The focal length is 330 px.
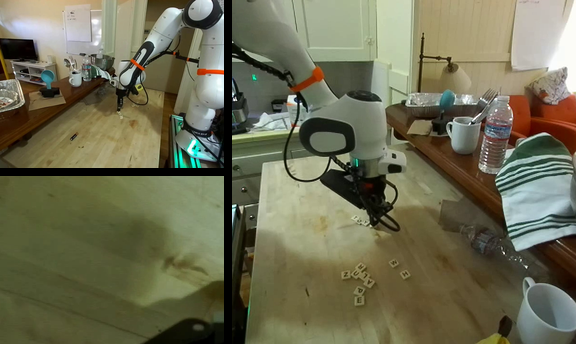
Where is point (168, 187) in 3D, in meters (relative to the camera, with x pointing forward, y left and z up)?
(0.156, -0.026, 0.034)

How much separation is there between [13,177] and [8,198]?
0.010 m

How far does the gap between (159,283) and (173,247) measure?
22 mm

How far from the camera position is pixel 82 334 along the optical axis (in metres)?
0.195

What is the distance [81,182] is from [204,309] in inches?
3.61

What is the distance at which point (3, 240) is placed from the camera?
18.0 cm

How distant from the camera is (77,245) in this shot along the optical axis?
0.175 meters

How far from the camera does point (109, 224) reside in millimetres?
168

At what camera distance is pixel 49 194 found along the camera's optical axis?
16.7 centimetres

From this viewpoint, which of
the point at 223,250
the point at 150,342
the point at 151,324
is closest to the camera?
the point at 150,342

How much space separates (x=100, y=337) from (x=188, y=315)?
0.053 meters

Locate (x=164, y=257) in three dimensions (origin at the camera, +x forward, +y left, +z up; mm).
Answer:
(170, -27, 1)

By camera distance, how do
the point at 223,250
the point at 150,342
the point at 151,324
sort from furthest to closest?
the point at 151,324 → the point at 223,250 → the point at 150,342

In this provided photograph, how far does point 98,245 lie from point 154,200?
3.7cm

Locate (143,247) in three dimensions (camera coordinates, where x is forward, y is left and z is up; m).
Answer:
(0.169, -0.016, 0.006)

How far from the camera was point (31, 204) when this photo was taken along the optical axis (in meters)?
0.170

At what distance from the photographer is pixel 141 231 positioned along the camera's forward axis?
0.546ft

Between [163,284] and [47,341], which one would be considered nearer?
[163,284]

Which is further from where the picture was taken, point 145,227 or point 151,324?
point 151,324

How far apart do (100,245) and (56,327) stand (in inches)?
2.24

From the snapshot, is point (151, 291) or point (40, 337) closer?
point (151, 291)

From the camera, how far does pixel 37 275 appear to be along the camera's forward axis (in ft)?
0.606

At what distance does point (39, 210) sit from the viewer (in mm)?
171
